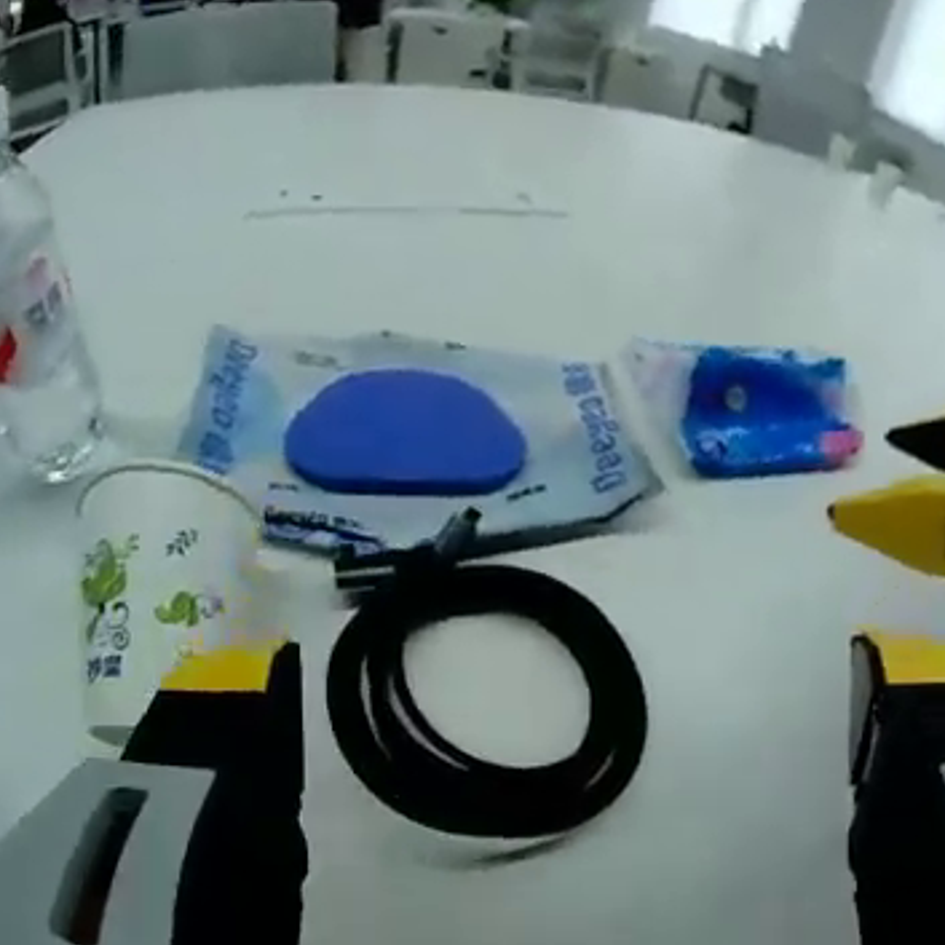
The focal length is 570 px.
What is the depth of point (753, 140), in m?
1.132
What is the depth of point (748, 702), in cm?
19.6
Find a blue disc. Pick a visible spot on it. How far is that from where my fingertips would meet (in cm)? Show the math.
Where the fingertips would meet: at (547, 624), depth: about 12.4 cm
Blue disc: at (381, 429), depth: about 25.1 cm
Ahead = object depth - fingertip depth = 25.1 - 12.4 = 12.7 cm
Right of the fingertips: about -7.8 cm
Down from the fingertips: about -3.9 cm
Distance = sqrt(ahead^2 + right^2 + down^2) = sqrt(12.7^2 + (-7.8)^2 + (-3.9)^2) = 15.4 cm
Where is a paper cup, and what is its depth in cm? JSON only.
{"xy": [167, 528], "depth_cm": 13.4}
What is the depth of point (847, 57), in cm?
218.8
